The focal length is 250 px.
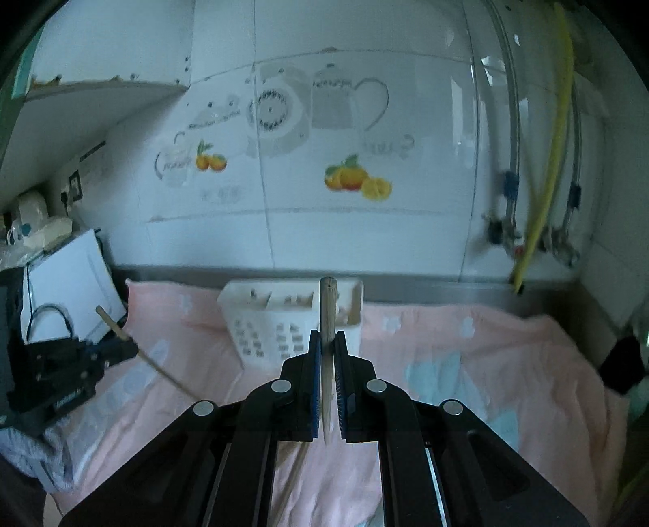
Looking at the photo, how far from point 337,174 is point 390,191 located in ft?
0.271

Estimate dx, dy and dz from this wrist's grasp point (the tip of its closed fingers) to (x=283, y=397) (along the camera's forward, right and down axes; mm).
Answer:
(-58, -14, 2)

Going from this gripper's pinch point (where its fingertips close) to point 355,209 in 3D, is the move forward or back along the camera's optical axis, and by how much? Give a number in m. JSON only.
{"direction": "forward", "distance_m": 0.242}

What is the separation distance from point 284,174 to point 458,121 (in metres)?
0.279

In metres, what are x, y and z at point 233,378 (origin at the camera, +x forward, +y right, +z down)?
(0.370, -0.150, 0.170)

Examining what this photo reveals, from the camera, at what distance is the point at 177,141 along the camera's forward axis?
0.346 meters

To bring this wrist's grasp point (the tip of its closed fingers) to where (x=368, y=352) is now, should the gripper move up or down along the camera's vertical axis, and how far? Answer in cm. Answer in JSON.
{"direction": "down", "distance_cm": 9.5}

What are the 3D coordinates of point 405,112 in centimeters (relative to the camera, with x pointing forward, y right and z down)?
(28.1, 11.5, -22.9)

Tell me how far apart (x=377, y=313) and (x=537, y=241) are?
0.329 m

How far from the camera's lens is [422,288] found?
390mm

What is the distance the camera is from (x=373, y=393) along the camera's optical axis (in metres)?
0.075

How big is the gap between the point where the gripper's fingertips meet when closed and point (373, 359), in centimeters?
30.0

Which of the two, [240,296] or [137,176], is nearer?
[240,296]

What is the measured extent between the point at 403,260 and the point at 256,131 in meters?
0.315

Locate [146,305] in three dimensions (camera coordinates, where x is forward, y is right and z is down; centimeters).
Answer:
(48.7, -42.6, 7.0)

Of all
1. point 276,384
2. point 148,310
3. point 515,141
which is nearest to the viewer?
point 276,384

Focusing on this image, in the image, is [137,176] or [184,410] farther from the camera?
[137,176]

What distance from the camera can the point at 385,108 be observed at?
0.284 m

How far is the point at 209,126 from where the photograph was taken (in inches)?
12.93

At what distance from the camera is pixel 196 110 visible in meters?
0.314

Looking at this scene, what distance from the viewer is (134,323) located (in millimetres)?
480

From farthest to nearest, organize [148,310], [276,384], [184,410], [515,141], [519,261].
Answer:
[148,310] > [519,261] > [184,410] > [515,141] > [276,384]

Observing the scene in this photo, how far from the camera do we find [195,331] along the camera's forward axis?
1.532ft

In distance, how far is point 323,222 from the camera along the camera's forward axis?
39.0 cm

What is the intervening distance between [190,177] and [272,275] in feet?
0.789

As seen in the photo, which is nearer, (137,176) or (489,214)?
(489,214)
